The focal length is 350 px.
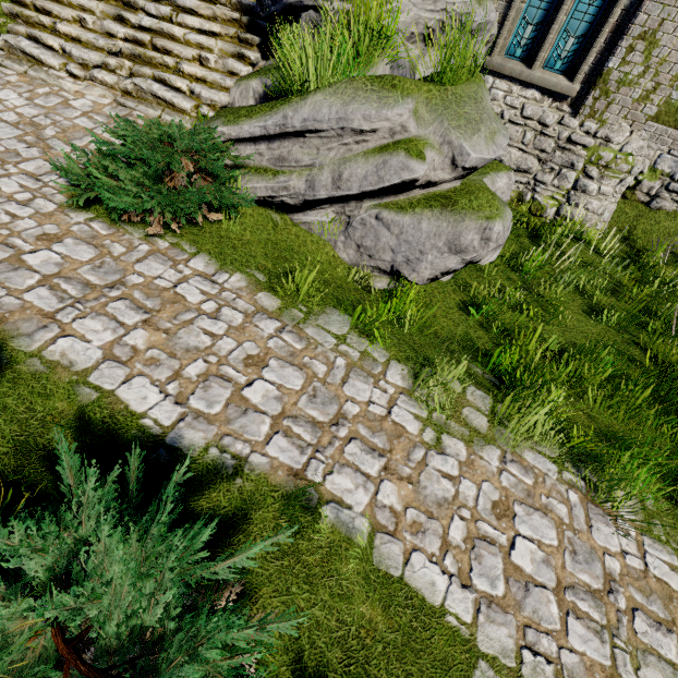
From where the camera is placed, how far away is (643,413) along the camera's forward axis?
4.84m

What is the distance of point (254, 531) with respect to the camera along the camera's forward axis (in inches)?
101

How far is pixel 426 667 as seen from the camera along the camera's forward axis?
2.31 metres

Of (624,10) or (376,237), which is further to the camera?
(624,10)

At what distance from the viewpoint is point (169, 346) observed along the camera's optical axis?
343 centimetres

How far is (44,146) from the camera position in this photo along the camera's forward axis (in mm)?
5054

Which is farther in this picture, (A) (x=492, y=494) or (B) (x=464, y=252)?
(B) (x=464, y=252)

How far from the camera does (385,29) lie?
495cm

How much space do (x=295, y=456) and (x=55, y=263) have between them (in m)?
3.28

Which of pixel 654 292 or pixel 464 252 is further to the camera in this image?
pixel 654 292

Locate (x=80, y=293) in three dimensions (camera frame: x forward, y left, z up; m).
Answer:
(3.55, 2.63, 0.46)

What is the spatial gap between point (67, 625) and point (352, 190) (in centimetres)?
480

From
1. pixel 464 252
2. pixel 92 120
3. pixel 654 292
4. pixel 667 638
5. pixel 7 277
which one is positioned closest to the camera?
pixel 667 638

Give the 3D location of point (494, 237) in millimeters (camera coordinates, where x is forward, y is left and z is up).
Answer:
(4922, -2191, 1435)

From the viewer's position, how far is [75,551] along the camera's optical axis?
5.96 ft

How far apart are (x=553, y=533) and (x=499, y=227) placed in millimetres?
3752

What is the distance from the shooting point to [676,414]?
202 inches

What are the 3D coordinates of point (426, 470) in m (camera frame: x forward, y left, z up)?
(3.32, -0.84, -1.25)

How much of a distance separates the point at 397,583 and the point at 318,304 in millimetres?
3023

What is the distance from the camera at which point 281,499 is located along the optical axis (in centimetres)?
277

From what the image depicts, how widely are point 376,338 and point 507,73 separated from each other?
8832 mm

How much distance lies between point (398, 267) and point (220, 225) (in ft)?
8.72

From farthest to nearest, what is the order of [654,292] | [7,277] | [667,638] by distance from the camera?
1. [654,292]
2. [7,277]
3. [667,638]
